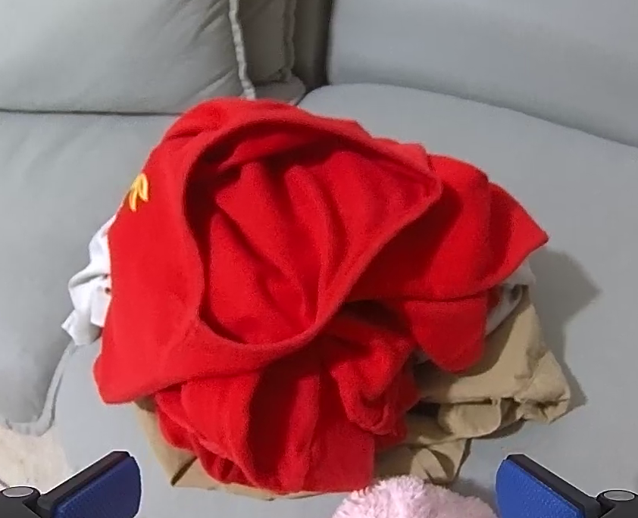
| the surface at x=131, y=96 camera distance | 75.6 cm |
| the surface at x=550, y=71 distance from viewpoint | 69.1 cm |
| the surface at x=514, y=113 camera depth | 70.0 cm |
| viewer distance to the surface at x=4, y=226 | 64.6 cm |
